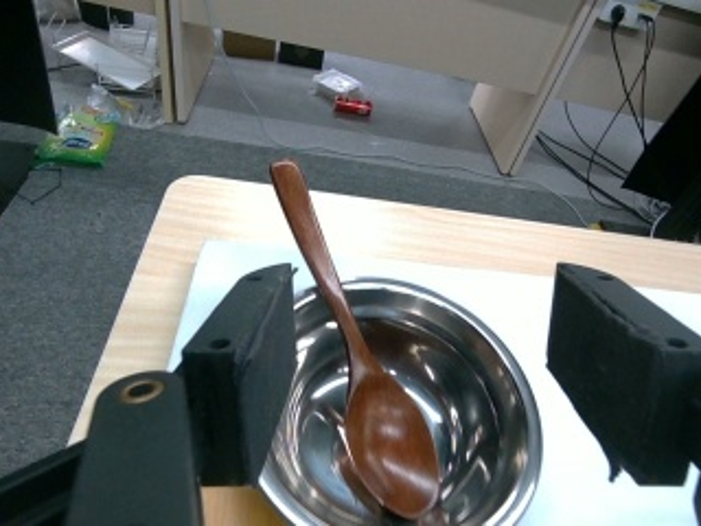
nearer of point column 93, row 279 and point column 318, row 290 - Point column 318, row 290
nearer of the brown wooden spoon at pixel column 360, row 362 and point column 529, row 69 - The brown wooden spoon at pixel column 360, row 362
nearer of point column 340, row 353 and point column 428, row 229 - Point column 340, row 353
nearer of point column 134, row 340 and point column 355, row 323 - Point column 355, row 323
estimated 3D distance, the brown wooden spoon at pixel column 360, row 362 to point column 93, row 279 - 1.036 metres
